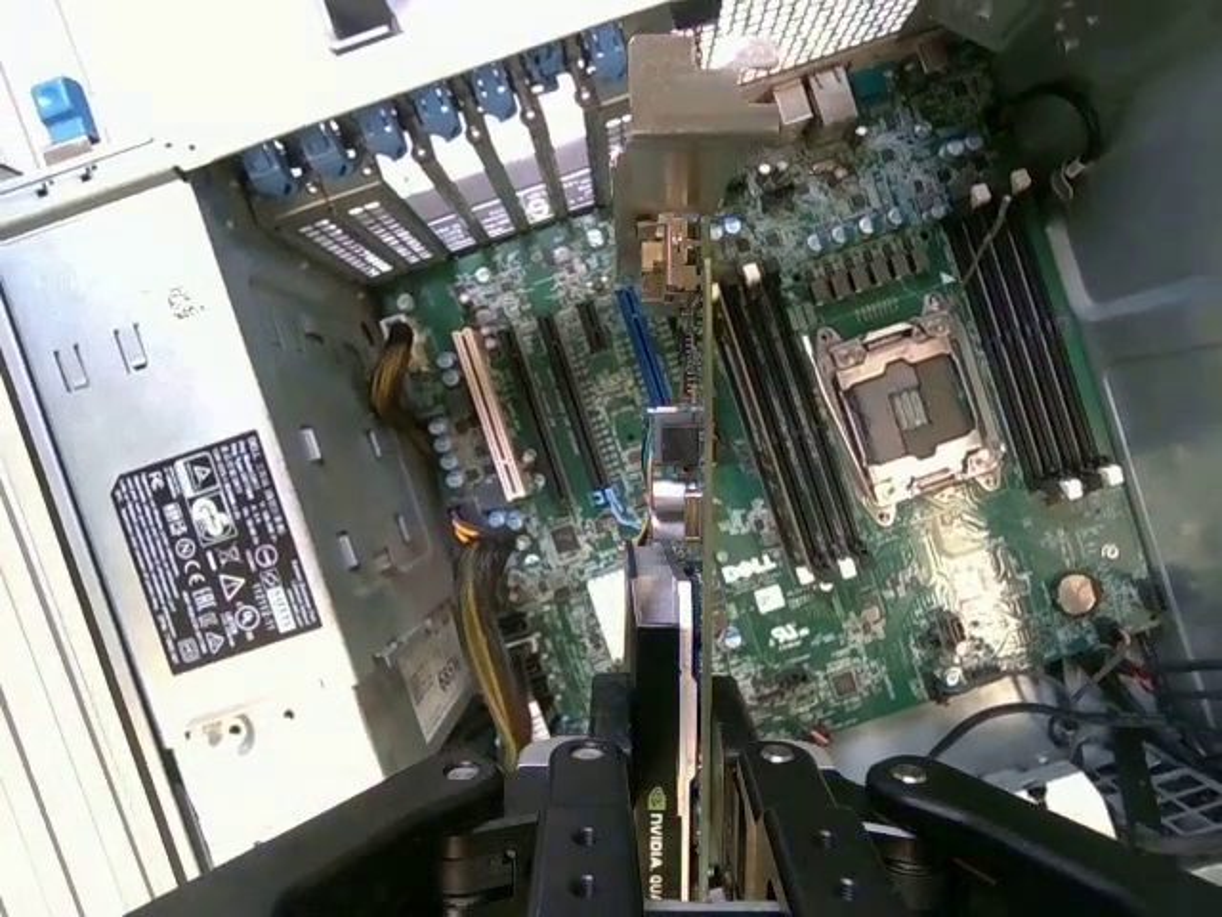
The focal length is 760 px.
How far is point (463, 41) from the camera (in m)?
0.222
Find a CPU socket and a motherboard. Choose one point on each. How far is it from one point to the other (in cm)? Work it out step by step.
CPU socket: at (902, 390), depth ≈ 37.0 cm
Motherboard: at (927, 539), depth ≈ 37.4 cm
Difference across the image ≈ 7.5 cm
Depth difference = 37.4 − 37.0 = 0.4 cm
Distance = √(difference across the image² + depth difference²) = √(7.5² + 0.4²) = 7.5 cm
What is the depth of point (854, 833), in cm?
9.2
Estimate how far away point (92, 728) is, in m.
0.402
